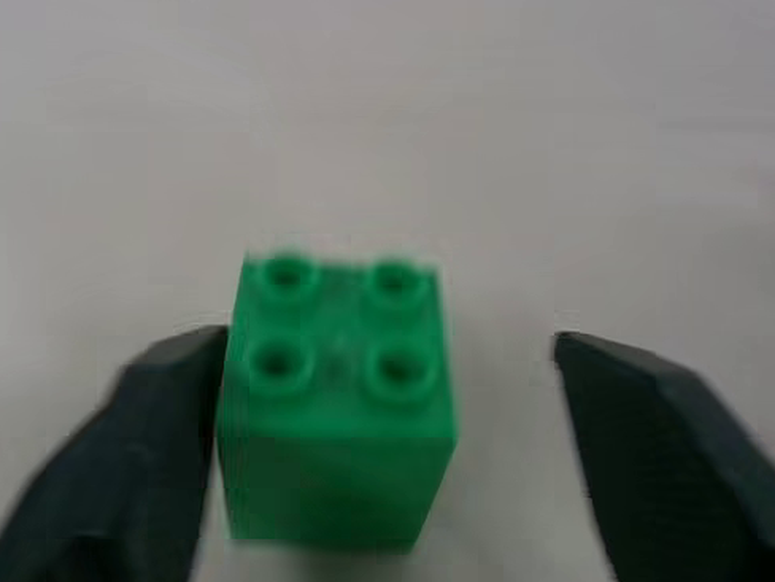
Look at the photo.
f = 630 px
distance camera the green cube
About 88 mm from the camera.
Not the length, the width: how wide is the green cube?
I'd put it at 32 mm.
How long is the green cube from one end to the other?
47 mm, roughly.
